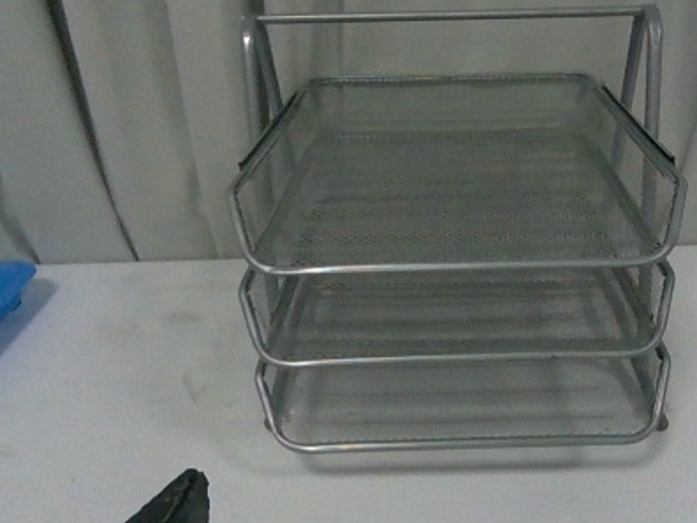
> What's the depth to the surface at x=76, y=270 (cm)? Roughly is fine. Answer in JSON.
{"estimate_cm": 77}
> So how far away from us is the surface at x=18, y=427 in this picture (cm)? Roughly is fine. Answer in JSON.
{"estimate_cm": 54}
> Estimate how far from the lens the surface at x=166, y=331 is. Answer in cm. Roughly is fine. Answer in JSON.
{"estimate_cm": 64}
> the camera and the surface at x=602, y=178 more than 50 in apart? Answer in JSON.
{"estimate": false}
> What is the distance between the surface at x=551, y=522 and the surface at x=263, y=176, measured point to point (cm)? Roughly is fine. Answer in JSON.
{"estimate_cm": 28}
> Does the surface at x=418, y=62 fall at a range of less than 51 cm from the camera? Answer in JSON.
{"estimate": false}
